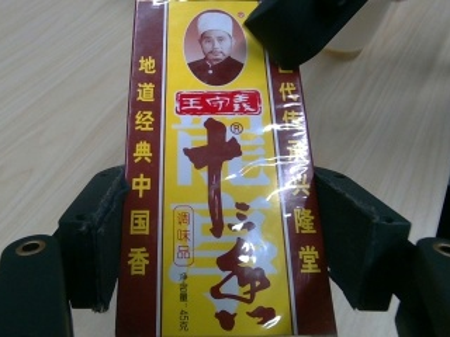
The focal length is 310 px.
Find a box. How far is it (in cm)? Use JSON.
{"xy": [222, 277], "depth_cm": 7.5}
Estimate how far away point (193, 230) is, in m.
0.078
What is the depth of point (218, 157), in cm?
8.4
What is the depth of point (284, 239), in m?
0.078
